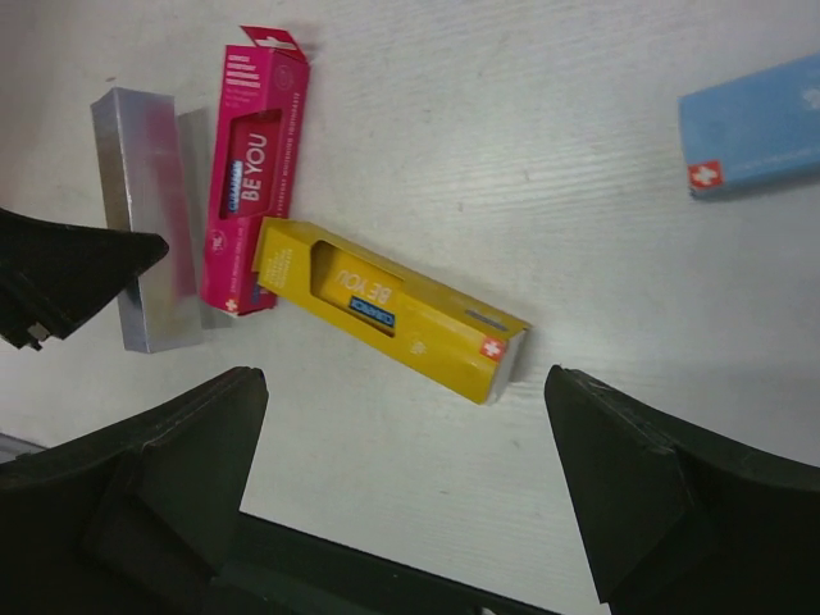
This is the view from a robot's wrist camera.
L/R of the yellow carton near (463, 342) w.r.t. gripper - Right.
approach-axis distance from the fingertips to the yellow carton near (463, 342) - 2.4 inches.
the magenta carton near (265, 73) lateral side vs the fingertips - Left.
